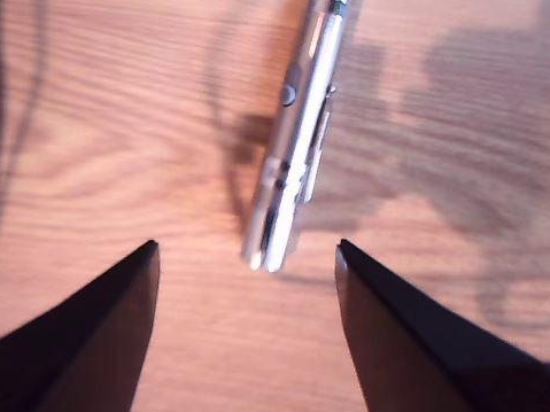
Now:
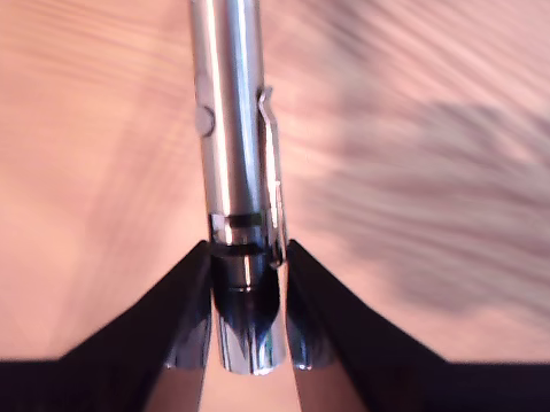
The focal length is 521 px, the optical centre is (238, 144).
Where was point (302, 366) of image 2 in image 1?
on the gripper
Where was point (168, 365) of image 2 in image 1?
on the gripper
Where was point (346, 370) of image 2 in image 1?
on the gripper
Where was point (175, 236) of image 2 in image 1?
[21, 301]
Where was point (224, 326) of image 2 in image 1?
moved
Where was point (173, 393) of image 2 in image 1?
on the gripper
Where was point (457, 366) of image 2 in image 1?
on the gripper
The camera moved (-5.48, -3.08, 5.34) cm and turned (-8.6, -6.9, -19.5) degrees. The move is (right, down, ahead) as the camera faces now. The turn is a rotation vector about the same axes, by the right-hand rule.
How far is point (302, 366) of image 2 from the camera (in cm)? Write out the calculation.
Same point in image 1: it moves with the camera, so can't triangulate
Depth ≈ 10.5 cm
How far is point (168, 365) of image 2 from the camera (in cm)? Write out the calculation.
Same point in image 1: it moves with the camera, so can't triangulate
Depth ≈ 8.3 cm
